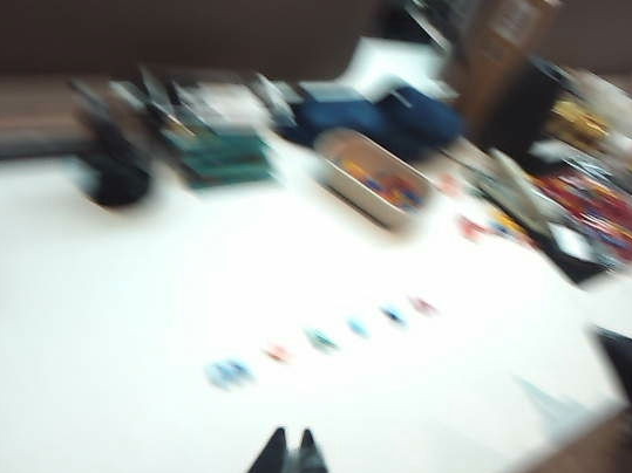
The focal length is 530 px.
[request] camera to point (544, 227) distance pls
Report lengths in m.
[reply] Roughly 0.851 m.
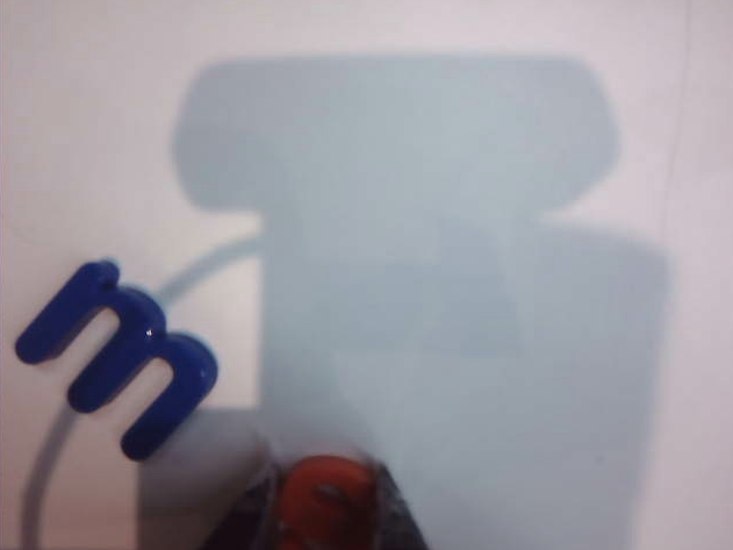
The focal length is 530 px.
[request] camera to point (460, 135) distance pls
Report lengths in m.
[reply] Roughly 0.092 m.
